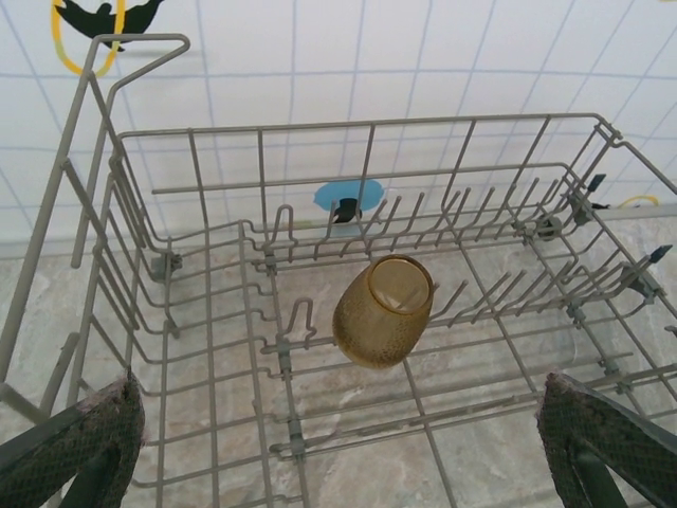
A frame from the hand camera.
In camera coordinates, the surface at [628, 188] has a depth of 24 inches.
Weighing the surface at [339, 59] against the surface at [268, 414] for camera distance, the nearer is the surface at [268, 414].
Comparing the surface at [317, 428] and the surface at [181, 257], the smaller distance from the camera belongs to the surface at [317, 428].
